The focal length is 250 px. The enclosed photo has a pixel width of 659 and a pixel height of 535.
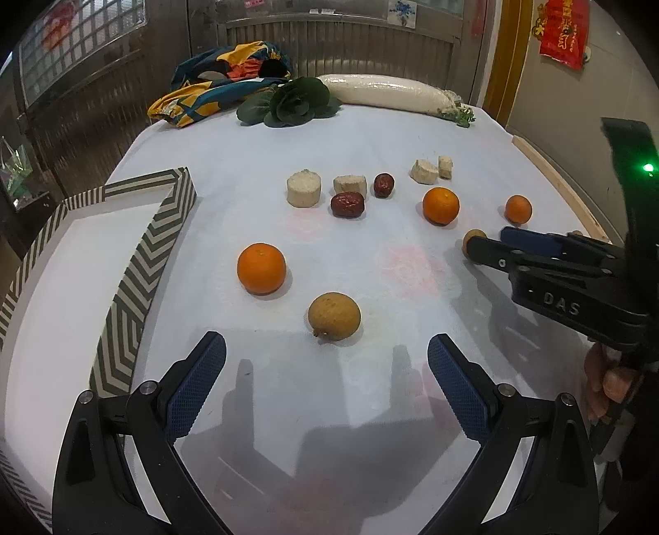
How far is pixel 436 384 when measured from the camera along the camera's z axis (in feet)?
0.414

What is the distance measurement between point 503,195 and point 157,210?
1.203ft

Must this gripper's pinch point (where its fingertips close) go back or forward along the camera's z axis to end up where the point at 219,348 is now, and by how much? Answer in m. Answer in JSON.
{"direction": "back", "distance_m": 0.027}

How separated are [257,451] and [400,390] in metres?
0.084

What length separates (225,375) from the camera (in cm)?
12.7

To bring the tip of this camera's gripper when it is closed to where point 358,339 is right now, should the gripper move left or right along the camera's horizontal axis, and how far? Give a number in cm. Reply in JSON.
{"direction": "right", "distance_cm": 1.9}

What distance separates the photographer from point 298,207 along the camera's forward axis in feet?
0.708

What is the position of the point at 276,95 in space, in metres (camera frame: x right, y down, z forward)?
(-0.072, -0.250, 0.299)

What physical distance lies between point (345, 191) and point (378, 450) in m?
0.192

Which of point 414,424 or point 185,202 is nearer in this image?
point 414,424

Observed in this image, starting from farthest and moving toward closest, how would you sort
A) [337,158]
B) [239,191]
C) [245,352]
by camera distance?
[337,158]
[239,191]
[245,352]

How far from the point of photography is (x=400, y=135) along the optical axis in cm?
33.2

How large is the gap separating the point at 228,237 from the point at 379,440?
17.8 cm

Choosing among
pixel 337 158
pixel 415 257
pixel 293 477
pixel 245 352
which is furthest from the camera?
pixel 337 158

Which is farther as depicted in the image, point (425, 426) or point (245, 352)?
point (245, 352)

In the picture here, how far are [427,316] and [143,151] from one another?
0.488 m

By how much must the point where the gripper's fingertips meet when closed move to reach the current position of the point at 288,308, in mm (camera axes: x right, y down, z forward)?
(-23, -10, 25)

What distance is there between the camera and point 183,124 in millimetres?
367

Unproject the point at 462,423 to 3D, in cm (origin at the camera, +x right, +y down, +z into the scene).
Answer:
(5.0, 5.7, 7.0)

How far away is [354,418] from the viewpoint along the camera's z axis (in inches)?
4.56

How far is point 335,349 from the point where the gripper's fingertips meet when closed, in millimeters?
16

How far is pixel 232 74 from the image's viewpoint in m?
0.409

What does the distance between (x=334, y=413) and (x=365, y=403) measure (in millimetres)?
17

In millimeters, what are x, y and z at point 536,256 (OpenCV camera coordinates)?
(120, -7, 108)

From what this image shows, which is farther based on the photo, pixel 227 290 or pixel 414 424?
pixel 227 290

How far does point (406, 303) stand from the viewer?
0.160m

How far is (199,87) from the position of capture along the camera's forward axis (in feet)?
1.170
